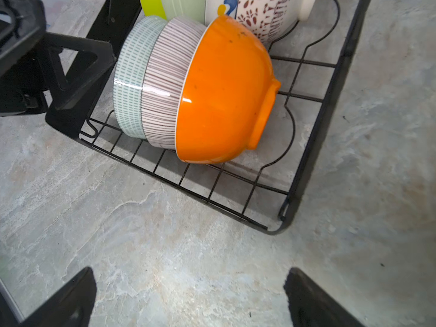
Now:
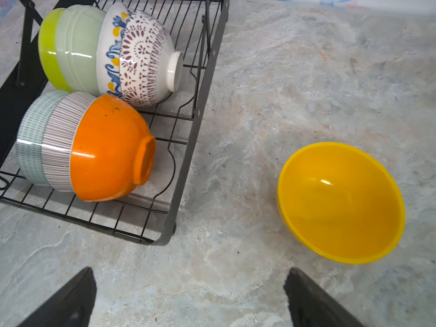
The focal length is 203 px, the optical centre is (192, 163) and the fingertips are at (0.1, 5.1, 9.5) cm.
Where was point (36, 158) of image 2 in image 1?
[134, 102]
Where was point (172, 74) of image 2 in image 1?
out of view
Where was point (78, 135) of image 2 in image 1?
[193, 69]
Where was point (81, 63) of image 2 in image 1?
out of view
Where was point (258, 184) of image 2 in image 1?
[431, 171]
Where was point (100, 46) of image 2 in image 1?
out of view
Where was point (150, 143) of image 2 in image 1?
[276, 92]
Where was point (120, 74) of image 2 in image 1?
out of view
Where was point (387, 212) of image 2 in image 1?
out of view
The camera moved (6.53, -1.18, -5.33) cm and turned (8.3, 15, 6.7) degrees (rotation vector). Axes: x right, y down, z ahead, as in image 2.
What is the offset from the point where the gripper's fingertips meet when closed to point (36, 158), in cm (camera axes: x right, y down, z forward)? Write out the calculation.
Same point in image 1: (134, 102)
Lens distortion: small
Without the rotation = (134, 102) rotated by (-8.3, -15, -6.7) degrees = (67, 139)
Shift in x = 67 - 36 = 31 px
Pixels from centre = 67 - 192 = -125 px
Depth = (focal length × move right - pixels from centre × move ahead) / shift = (203 × 6.53 - (-125) × (-5.33)) / 31 = (1325.59 - 666.25) / 31 = 659.34 / 31 = 21.3 cm
Right of the camera = (x - centre x) × depth / focal length = (36 - 192) × 21.3 / 203 = -16.4 cm
Down from the camera = (y - centre y) × depth / focal length = (158 - 163) × 21.3 / 203 = -0.5 cm
From the fingertips = (right, down, depth) - fingertips = (-16.4, -0.5, 21.3) - (0.1, 5.1, 9.5) = (-16.5, -5.6, 11.8) cm
Between the fingers? no
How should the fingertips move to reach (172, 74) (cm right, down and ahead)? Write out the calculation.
Same point in image 1: out of view, so can't triangulate
Depth by eye ≈ 26.4 cm
Right of the camera ≈ -2.6 cm
Down from the camera ≈ -10.9 cm
From the fingertips = (right, down, depth) - fingertips = (-2.6, -10.9, 26.4) - (0.1, 5.1, 9.5) = (-2.7, -16.0, 16.9) cm
Between the fingers? no
